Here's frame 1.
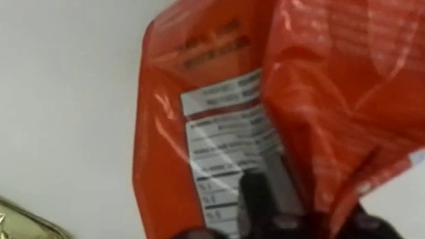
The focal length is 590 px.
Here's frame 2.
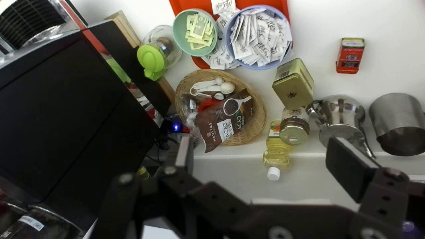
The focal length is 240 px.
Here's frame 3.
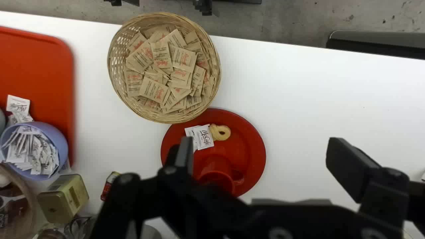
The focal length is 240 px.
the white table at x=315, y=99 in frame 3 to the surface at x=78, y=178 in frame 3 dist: 0.644 m
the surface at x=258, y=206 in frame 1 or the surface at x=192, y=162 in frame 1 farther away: the surface at x=192, y=162 in frame 1
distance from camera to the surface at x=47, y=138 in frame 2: 0.482 m
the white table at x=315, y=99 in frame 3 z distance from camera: 0.552 m
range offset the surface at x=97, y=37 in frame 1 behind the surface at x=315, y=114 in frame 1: 0.119 m
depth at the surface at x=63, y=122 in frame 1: 0.311 m
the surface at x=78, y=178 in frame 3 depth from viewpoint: 0.665 m
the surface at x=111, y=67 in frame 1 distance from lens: 0.266 m
